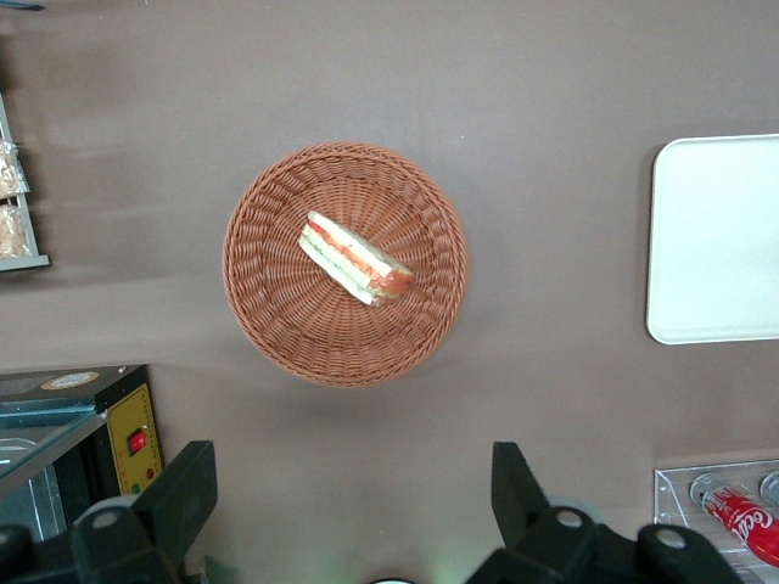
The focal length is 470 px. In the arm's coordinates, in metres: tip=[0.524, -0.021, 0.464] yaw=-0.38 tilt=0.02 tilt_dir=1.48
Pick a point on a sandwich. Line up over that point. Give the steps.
Sandwich: at (356, 258)
Going straight down, the gripper lands at: (381, 301)
Gap right in the picture ≈ -0.028 m
Gap up in the picture ≈ 0.045 m
Picture right, in the arm's axes = (cos(yaw), sin(yaw)) = (cos(-0.38), sin(-0.38)) = (0.929, -0.371)
Picture up, in the arm's axes = (-sin(yaw), cos(yaw)) = (0.371, 0.929)
Move = gap right · picture right + gap up · picture up = -0.028 · (0.929, -0.371) + 0.045 · (0.371, 0.929) = (-0.009, 0.052) m
New position = tip + move = (0.524, -0.021) + (-0.009, 0.052) = (0.515, 0.031) m
Distance to move = √((-0.009)² + 0.052²) = 0.053 m
Already lined up (within 0.02 m)? 0.053 ≥ 0.02, so no
